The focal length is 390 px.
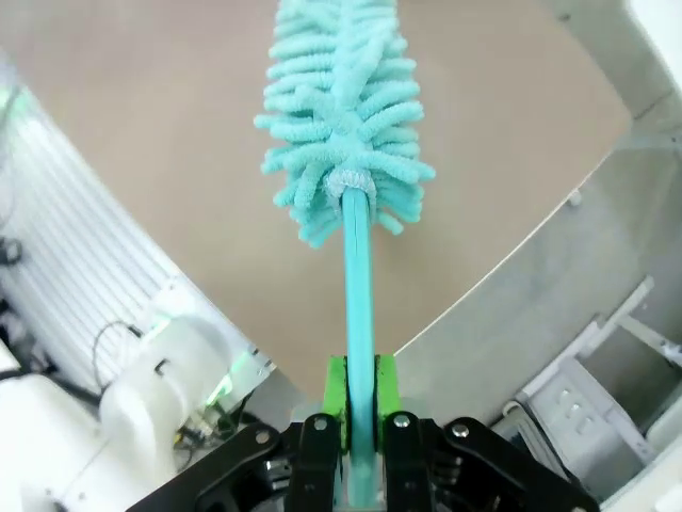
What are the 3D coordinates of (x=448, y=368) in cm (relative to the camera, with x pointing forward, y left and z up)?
(133.2, -42.9, -36.8)

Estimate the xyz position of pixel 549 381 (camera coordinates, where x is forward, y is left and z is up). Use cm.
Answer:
(126.6, -83.1, -43.3)

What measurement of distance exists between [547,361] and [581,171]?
44.05 inches

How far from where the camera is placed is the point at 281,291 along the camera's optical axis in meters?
0.491

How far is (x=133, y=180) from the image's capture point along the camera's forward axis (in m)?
0.492

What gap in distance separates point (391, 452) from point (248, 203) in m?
0.417

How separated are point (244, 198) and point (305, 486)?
0.426 metres

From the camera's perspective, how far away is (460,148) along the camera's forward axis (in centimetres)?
40.9

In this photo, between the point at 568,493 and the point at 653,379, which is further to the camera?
the point at 653,379

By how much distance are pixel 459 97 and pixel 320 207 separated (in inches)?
12.99

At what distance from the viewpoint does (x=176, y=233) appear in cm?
49.8

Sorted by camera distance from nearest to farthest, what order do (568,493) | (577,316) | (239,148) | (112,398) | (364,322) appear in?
(568,493) < (364,322) < (112,398) < (239,148) < (577,316)

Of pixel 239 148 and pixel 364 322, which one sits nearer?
pixel 364 322

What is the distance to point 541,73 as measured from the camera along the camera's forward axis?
36.5cm

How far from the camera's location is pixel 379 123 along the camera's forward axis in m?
0.139

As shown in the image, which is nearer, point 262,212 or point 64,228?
point 262,212

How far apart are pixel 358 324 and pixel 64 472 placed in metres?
0.346

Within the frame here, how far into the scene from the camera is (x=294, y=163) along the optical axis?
0.144 meters

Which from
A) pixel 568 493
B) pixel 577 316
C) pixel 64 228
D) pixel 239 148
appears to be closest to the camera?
pixel 568 493

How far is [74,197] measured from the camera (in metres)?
0.659

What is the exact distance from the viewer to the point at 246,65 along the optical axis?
0.428 meters

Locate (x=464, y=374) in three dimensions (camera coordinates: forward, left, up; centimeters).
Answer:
(132.9, -49.2, -39.5)

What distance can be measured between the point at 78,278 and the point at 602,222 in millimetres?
1536
